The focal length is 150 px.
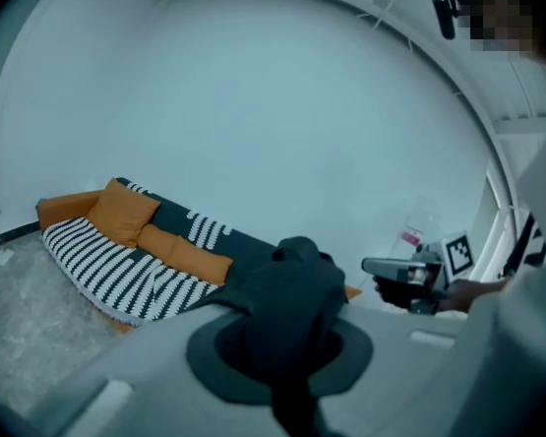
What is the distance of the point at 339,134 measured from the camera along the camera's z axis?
2.696 ft

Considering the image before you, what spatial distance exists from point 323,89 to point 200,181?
99.9 centimetres

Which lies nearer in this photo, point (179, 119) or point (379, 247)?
point (179, 119)

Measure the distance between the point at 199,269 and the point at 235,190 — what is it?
0.519 m

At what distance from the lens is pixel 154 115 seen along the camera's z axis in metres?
0.745

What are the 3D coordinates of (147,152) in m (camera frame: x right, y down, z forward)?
(-0.890, -0.480, 0.804)

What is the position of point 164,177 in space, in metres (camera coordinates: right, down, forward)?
(-0.740, -0.285, 0.858)

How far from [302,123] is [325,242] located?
0.773 metres

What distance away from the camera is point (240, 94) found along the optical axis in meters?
0.763

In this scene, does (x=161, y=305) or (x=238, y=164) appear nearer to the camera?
(x=161, y=305)

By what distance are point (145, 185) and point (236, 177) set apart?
70.9 cm

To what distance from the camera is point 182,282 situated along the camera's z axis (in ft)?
2.200

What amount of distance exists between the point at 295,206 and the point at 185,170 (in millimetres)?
753

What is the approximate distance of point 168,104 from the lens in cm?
73.7

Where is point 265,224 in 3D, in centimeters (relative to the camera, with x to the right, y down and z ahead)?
(-5.0, 4.1, 94.2)

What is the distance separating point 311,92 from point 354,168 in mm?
563

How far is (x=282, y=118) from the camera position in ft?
2.642

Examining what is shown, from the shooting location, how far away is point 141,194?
0.814 m

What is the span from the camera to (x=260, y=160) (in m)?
0.861

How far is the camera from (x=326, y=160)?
0.859 m
